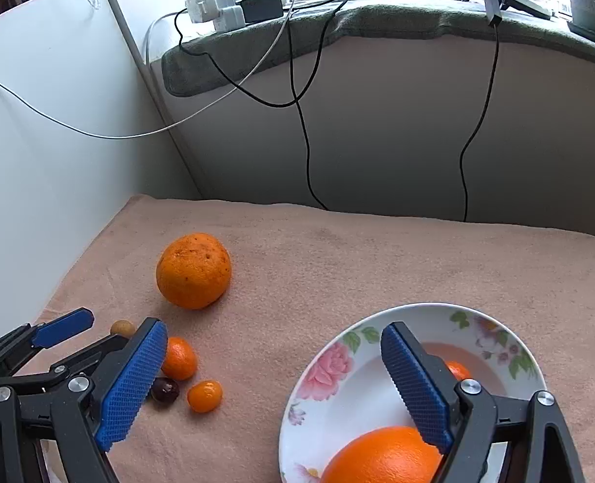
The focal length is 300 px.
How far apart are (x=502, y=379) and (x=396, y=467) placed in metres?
0.105

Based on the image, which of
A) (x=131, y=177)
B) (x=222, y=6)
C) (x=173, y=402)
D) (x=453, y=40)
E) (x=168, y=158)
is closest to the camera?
(x=173, y=402)

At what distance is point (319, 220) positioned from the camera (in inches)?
12.46

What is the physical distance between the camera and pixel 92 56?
12.12 inches

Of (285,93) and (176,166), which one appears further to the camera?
(176,166)

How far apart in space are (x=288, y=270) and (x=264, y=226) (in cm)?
6.7

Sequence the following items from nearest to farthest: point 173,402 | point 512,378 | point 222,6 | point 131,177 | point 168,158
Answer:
point 512,378 → point 173,402 → point 222,6 → point 131,177 → point 168,158

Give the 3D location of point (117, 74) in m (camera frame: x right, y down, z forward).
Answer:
(-0.283, -0.273, 0.364)

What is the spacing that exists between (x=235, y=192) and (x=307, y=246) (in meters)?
0.302

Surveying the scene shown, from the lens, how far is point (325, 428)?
0.166 metres

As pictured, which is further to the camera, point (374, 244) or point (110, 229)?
point (110, 229)

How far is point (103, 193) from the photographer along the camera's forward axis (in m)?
0.385

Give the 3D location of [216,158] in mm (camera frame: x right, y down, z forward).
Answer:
(-142, -148, 507)

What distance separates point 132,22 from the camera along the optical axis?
34.6 cm

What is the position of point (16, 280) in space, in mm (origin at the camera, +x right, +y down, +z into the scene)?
(-356, 50, 255)

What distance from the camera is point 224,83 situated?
0.386 m

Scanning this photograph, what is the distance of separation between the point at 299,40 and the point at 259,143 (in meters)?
0.179

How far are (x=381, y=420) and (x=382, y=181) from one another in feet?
1.087

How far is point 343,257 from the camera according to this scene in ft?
0.912

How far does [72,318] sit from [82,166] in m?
0.267

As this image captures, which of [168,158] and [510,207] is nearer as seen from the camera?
[510,207]

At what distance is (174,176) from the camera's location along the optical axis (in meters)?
0.531

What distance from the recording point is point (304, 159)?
1.444 ft
